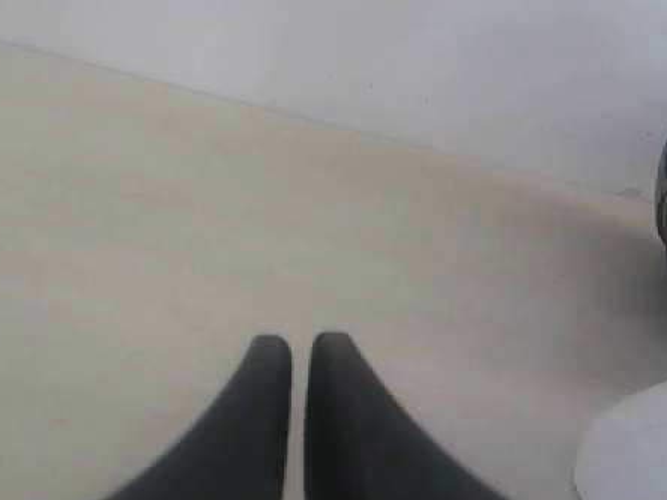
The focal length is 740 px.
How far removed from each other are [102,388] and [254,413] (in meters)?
0.309

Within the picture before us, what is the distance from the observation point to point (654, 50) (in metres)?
0.672

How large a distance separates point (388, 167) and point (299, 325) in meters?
0.259

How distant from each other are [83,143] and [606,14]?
1.501 ft

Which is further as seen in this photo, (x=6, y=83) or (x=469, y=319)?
(x=6, y=83)

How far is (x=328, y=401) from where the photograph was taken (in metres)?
0.094

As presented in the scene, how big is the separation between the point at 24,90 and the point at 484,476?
46.8cm

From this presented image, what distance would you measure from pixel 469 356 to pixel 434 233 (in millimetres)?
143

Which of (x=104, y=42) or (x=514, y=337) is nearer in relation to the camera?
(x=514, y=337)

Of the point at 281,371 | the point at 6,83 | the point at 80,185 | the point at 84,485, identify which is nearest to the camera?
the point at 281,371

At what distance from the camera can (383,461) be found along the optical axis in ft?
0.259

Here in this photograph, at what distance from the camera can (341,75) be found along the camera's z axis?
0.683 metres

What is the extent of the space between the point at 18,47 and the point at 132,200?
10.35 inches

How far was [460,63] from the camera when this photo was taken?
0.678 meters

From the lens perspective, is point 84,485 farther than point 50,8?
No

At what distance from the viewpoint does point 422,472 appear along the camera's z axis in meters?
0.077

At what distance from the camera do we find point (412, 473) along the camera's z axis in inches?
3.02

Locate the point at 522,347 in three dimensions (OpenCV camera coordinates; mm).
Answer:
(125, 64, 499)

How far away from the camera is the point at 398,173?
0.666m

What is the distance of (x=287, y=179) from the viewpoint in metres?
0.602

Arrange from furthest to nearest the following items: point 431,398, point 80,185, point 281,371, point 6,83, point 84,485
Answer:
point 6,83 > point 80,185 > point 431,398 > point 84,485 > point 281,371

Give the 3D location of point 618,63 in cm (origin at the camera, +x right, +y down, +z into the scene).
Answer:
(25.9, -17.0, 67.9)

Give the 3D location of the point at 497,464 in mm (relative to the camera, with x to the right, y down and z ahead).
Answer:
(88, 115, 406)
